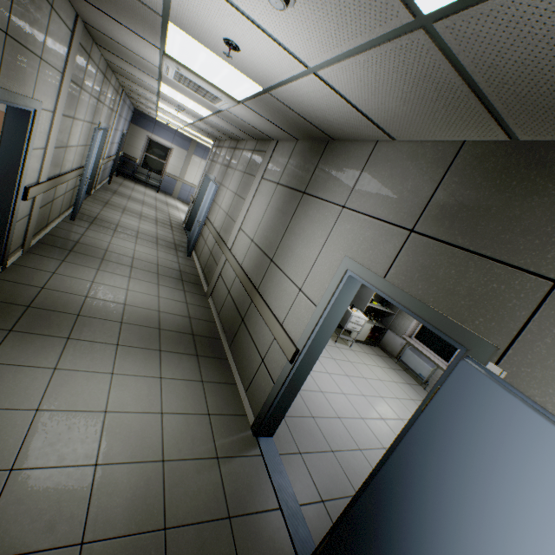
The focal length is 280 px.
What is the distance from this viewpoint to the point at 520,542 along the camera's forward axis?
112 centimetres

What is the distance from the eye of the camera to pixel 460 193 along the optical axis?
188 centimetres

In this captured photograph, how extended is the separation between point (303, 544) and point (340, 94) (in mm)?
3612

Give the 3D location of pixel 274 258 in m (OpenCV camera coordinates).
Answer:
(-0.04, -0.26, 3.83)

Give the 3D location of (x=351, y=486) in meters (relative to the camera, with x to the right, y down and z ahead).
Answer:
(0.81, 2.28, 3.03)

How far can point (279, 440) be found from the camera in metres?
3.17

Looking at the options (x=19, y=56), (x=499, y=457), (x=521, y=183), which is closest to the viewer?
(x=499, y=457)

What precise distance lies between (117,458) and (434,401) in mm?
2405

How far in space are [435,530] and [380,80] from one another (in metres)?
2.51

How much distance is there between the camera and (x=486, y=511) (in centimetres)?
123

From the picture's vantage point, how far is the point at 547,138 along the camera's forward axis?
1.51 meters

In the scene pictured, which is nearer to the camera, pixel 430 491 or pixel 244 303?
pixel 430 491

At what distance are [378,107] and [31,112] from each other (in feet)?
12.0

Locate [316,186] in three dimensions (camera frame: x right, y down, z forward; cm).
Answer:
(48, -112, 344)

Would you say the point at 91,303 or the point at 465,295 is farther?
the point at 91,303

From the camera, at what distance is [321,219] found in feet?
10.3

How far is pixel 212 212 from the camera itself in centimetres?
739

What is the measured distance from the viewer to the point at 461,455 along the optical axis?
4.51 feet

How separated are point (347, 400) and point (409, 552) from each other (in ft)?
10.6

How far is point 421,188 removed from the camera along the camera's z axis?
215cm

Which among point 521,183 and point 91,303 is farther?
point 91,303

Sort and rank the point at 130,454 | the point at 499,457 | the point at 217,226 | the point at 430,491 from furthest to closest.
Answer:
1. the point at 217,226
2. the point at 130,454
3. the point at 430,491
4. the point at 499,457

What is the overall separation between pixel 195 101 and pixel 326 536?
241 inches
